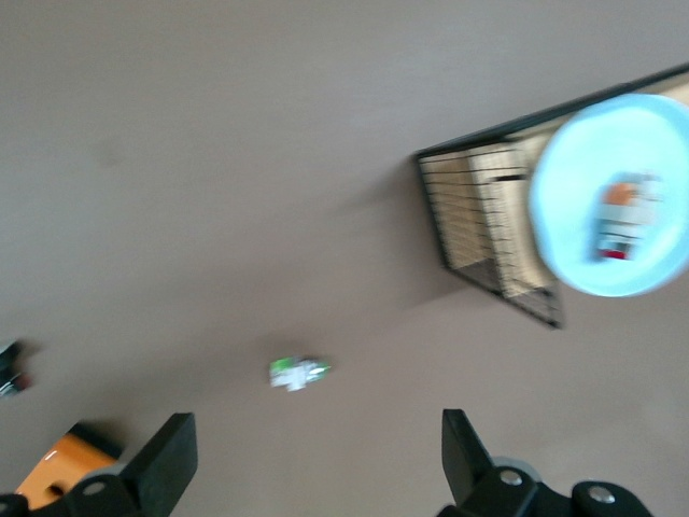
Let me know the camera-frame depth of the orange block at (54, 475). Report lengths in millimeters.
around 480 mm
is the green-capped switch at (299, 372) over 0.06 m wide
no
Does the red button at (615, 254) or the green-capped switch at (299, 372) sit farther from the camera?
the green-capped switch
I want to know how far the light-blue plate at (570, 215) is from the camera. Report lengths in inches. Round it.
around 15 in
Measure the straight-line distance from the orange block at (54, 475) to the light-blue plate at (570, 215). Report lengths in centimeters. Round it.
around 63 cm
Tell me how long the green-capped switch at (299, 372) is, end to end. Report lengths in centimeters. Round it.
around 7 cm
